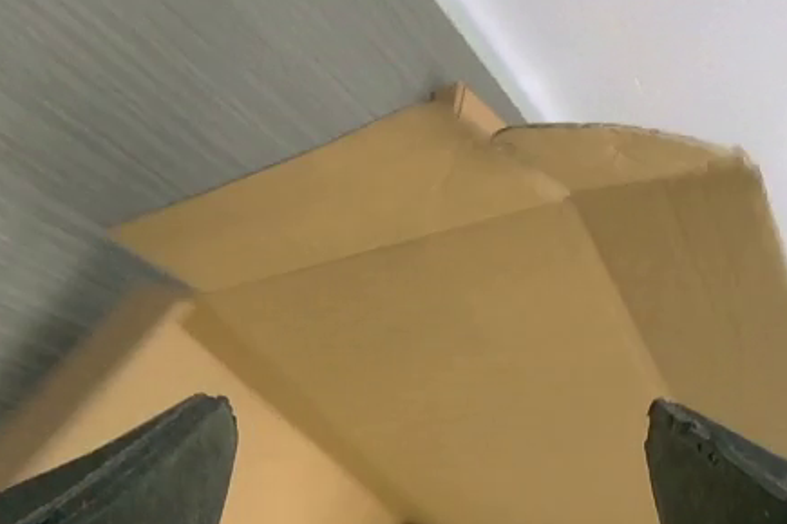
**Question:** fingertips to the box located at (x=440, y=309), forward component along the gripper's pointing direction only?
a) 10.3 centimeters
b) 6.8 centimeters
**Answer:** a)

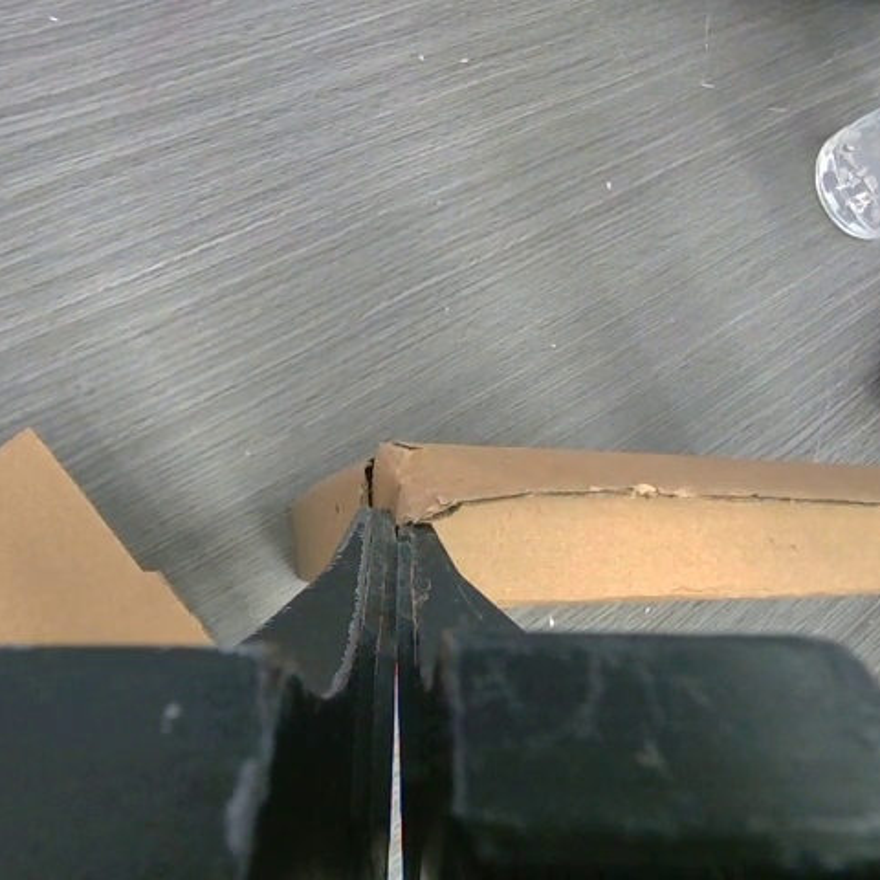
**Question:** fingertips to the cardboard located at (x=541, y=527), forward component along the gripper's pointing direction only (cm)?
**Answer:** 0.6 centimeters

